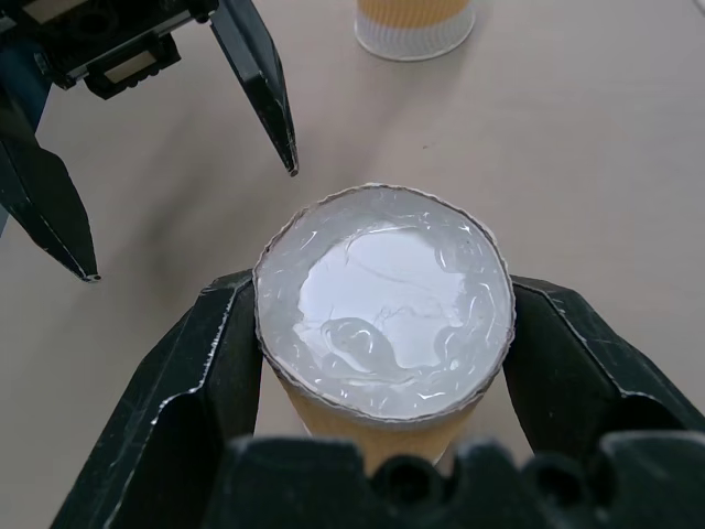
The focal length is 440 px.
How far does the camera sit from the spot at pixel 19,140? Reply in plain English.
About 13.2 cm from the camera.
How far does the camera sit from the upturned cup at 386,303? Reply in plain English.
About 8.9 cm from the camera.
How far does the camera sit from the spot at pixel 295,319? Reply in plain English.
About 8.8 cm from the camera.
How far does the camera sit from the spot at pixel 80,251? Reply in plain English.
About 13.6 cm from the camera.
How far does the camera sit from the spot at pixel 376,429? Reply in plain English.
About 7.8 cm from the camera.
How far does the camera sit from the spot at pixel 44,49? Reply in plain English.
About 12.7 cm from the camera.
